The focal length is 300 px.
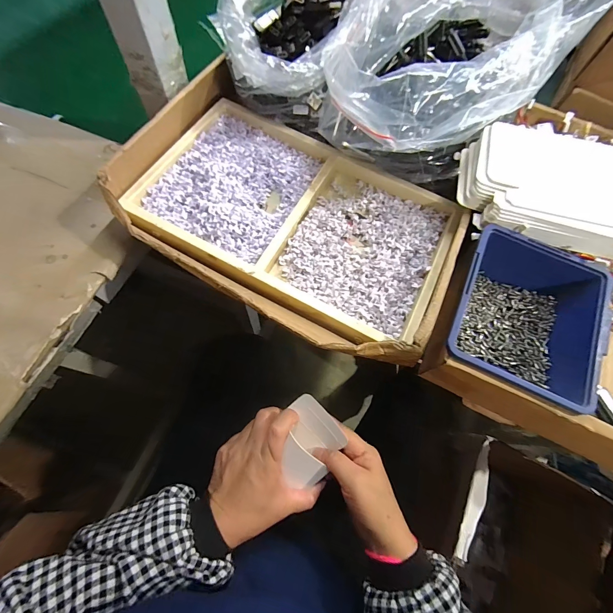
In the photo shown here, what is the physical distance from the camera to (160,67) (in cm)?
30.3

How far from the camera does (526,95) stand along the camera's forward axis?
27.0cm

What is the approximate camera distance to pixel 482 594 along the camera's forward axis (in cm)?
75.2

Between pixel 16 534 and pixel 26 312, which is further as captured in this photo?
pixel 16 534

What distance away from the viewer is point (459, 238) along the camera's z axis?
29.8 centimetres

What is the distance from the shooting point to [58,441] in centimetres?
69.8

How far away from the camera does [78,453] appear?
0.723 meters

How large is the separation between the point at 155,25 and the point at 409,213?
30.6cm

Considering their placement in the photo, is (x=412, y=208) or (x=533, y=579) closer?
(x=412, y=208)

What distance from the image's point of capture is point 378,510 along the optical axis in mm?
280

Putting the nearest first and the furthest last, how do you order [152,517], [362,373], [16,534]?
1. [152,517]
2. [16,534]
3. [362,373]

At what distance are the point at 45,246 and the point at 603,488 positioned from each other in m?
1.080

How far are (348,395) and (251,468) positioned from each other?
0.773 metres

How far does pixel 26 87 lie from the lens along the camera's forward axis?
1.387 feet

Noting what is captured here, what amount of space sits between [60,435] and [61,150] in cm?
64.5

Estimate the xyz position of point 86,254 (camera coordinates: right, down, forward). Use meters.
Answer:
(-0.232, -0.055, 0.320)

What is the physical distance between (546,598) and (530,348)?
731 millimetres

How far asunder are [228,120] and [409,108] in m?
0.221

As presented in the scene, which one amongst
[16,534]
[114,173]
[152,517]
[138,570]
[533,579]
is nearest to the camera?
[138,570]

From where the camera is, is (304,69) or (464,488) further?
(464,488)

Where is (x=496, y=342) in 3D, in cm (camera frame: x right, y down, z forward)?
(18.9, 3.5, 30.1)

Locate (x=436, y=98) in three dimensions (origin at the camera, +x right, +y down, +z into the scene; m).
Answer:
(0.114, -0.182, 0.265)

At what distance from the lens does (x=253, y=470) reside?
28.9 cm
